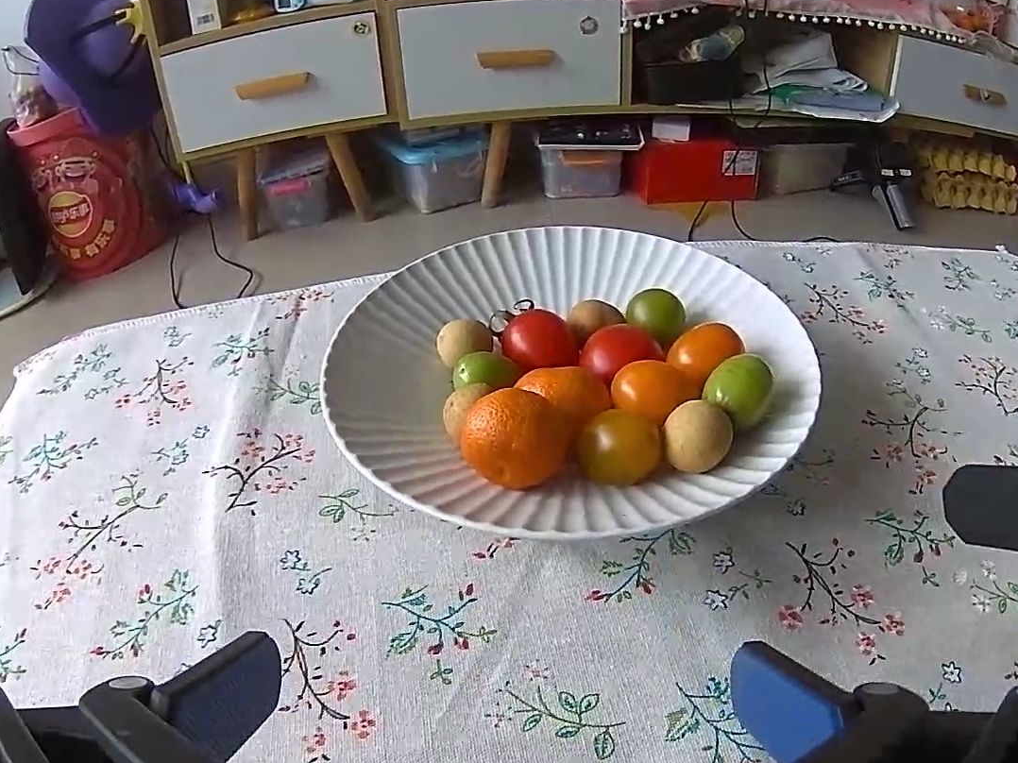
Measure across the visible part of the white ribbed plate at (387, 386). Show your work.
Actual size: about 20.6 cm
Edges: (321, 383), (820, 383)
Size in the image = 820 - 321 = 499 px
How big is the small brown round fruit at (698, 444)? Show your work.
Actual size: about 2.6 cm
Edges: (698, 400), (698, 473)
Size in the image = 473 - 400 = 73 px
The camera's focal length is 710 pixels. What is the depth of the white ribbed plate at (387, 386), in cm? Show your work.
Distance = focal length * actual size / size in the image = 710 * 20.6 / 499 = 29.3 cm
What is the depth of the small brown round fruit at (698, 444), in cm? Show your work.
Distance = focal length * actual size / size in the image = 710 * 2.6 / 73 = 25.3 cm
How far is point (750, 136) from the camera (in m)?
1.123
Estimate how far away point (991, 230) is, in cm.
118.8
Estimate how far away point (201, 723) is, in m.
0.104
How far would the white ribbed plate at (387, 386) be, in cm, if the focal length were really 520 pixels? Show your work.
Distance = focal length * actual size / size in the image = 520 * 20.6 / 499 = 21.5 cm
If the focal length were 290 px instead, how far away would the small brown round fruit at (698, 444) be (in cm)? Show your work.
Distance = focal length * actual size / size in the image = 290 * 2.6 / 73 = 10.3 cm
